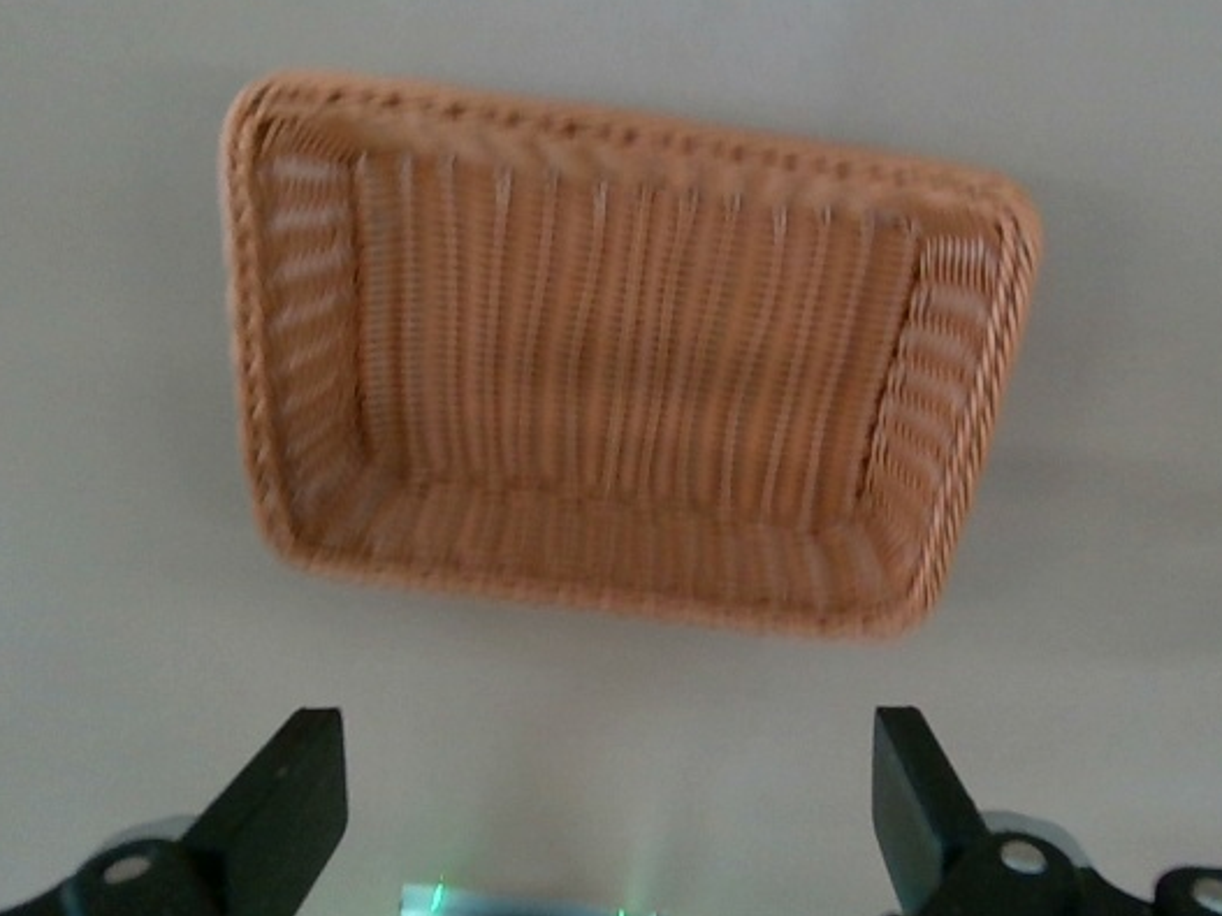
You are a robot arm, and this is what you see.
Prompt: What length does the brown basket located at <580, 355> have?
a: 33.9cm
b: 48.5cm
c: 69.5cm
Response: a: 33.9cm

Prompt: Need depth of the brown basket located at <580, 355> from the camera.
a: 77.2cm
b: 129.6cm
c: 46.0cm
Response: c: 46.0cm

